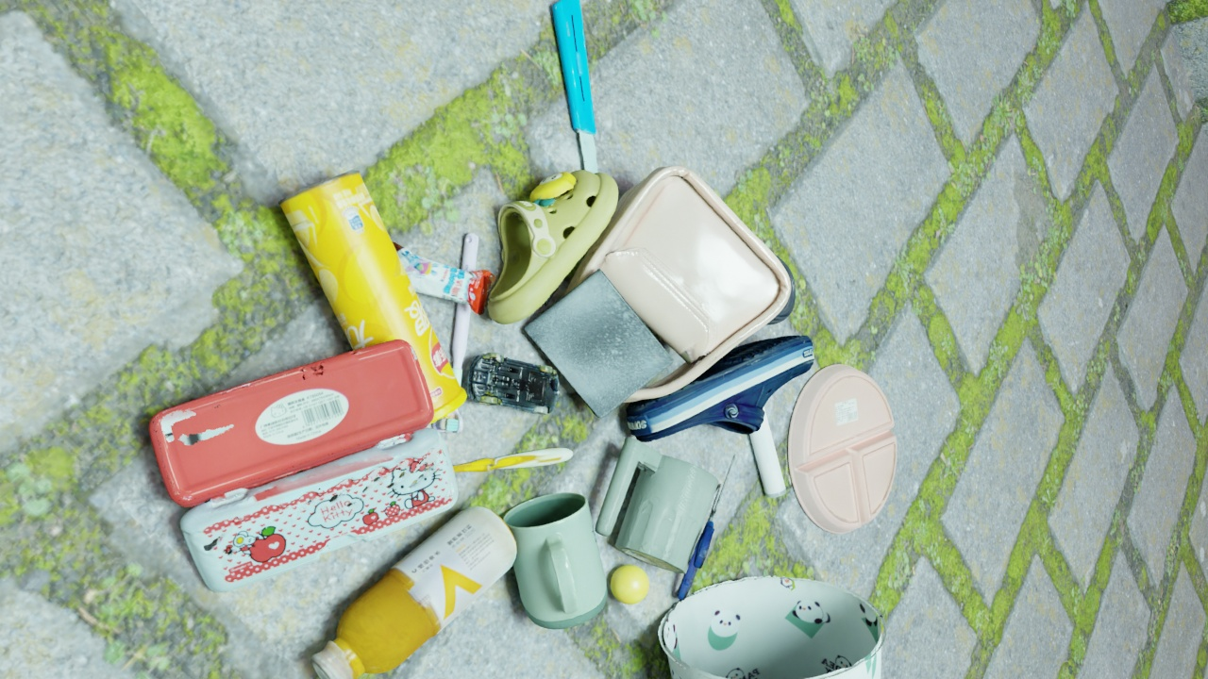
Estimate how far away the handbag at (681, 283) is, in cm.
88.7
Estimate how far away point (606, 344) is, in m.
0.844
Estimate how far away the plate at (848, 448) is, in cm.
116.9
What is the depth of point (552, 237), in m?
0.783
